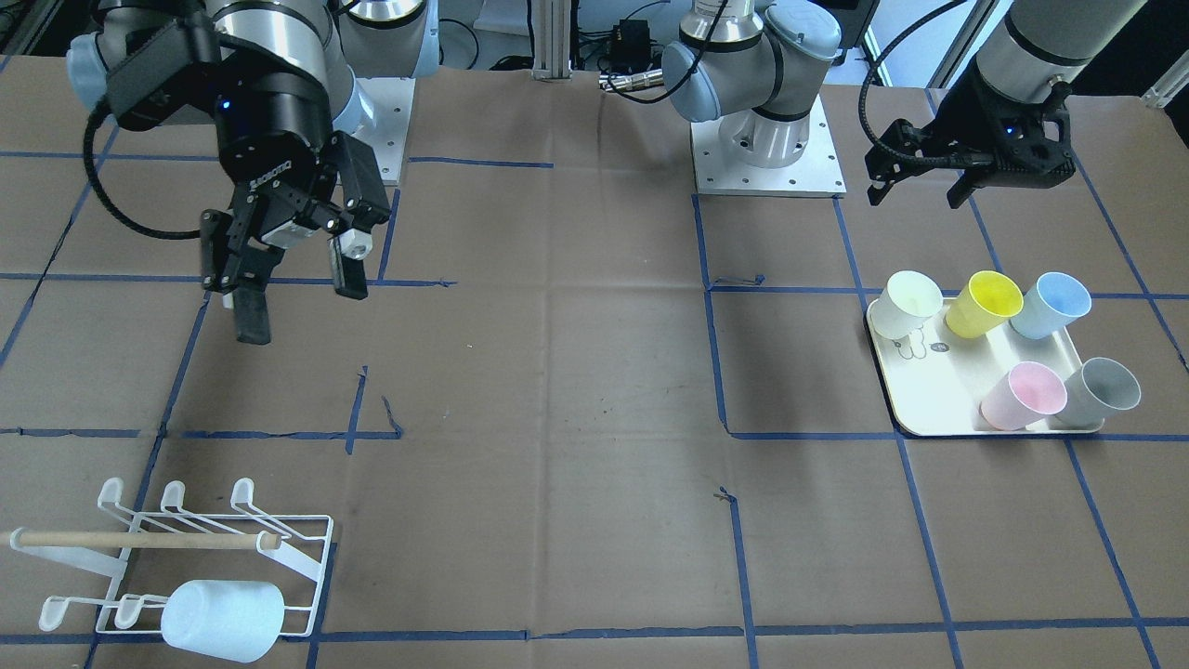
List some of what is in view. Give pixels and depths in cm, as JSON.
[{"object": "yellow cup", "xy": [987, 300], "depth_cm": 93.7}, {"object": "grey cup", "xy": [1100, 387], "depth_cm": 88.0}, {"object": "pink cup", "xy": [1031, 392], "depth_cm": 87.3}, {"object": "aluminium frame post", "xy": [551, 19], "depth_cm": 109.0}]
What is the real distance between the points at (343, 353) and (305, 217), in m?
0.516
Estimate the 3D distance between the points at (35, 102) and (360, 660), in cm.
110.4
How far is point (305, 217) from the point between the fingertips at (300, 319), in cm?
6.6
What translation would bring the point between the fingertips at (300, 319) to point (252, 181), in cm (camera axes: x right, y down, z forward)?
-4.4, -9.5, 2.3
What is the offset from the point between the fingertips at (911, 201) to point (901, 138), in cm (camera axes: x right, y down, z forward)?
-5.8, -3.6, -10.0
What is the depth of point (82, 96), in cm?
54.0
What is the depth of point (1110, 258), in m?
1.051
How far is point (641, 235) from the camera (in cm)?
103.0
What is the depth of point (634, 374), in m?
0.908
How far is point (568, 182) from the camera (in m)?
1.079
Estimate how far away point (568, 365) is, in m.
0.901
